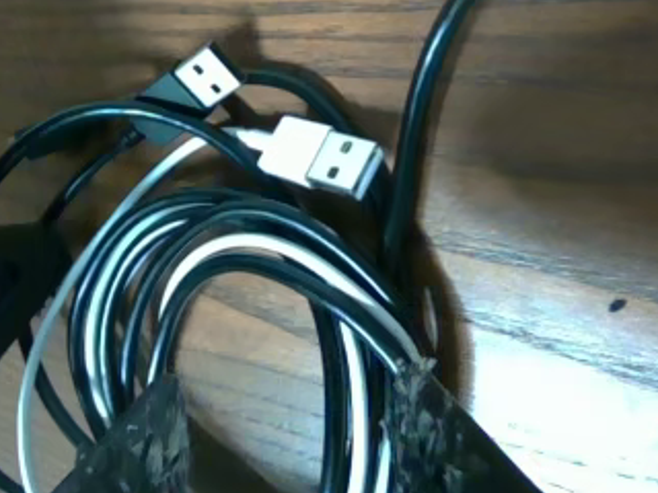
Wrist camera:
(1) What's the horizontal offset of the USB plug at (315, 157) from the tool tip in this view?
Solution: right by 0.9 centimeters
(2) find the forward offset of the USB plug at (315, 157) from the fingertips along the gripper's axis
Solution: 6.4 centimeters
(3) Which way in the onboard image, up or down, gets the tool pointing at the USB plug at (315, 157)?
Solution: up
